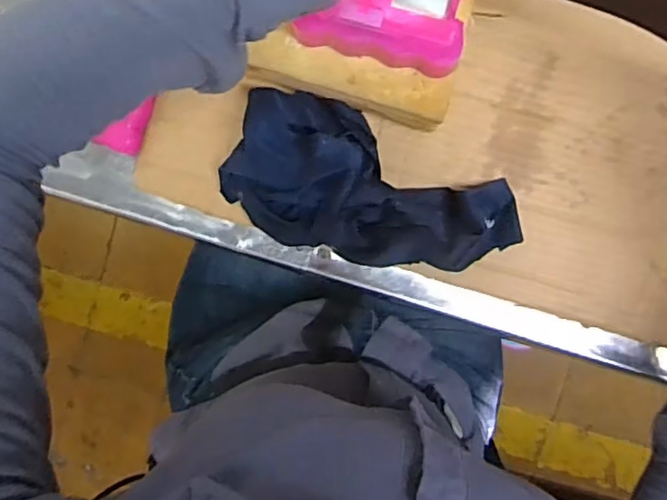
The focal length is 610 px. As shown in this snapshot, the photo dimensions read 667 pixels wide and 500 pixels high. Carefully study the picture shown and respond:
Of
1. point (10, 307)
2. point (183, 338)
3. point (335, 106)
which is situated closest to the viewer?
point (10, 307)

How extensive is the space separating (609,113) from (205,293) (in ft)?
1.42

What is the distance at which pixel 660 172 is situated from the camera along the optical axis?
490 millimetres

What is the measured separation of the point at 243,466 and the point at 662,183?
40.7 cm

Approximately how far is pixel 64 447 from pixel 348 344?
1.02 meters

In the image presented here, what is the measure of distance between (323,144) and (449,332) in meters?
0.27

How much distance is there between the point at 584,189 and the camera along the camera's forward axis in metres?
0.50

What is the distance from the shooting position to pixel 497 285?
1.689 feet

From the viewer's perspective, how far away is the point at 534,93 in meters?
0.49

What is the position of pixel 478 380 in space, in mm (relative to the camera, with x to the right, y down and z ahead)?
(152, 138, 640)

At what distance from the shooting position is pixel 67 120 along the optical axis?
0.31m

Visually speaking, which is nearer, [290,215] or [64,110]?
[64,110]

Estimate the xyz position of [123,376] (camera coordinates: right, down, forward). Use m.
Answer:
(-0.444, 0.267, 1.288)

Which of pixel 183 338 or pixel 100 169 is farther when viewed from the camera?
pixel 183 338

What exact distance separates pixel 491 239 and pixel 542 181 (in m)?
0.07

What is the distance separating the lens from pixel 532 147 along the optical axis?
1.630 ft

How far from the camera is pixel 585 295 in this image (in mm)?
508

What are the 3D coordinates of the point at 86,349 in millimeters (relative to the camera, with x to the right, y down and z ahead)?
(-525, 211, 1294)

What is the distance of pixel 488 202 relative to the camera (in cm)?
49.3

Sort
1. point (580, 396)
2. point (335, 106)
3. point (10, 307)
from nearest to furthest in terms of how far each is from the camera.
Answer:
point (10, 307), point (335, 106), point (580, 396)

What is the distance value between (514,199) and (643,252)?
0.369ft

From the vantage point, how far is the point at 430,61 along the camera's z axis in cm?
37.5

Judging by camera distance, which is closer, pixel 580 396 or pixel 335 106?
pixel 335 106
